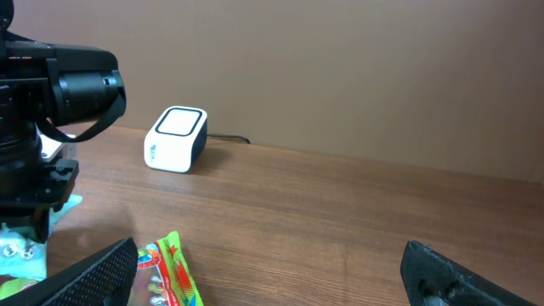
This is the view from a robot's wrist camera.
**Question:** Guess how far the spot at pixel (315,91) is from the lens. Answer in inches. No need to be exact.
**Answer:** 22

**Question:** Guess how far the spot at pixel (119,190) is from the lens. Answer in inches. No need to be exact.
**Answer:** 17

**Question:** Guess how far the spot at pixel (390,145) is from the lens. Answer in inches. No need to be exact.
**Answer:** 23

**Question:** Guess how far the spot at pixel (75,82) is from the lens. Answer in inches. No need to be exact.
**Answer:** 9

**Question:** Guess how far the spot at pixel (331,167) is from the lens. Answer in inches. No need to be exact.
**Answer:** 22

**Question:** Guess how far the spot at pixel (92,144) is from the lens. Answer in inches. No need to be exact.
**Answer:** 23

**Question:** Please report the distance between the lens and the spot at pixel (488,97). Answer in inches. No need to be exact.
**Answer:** 20

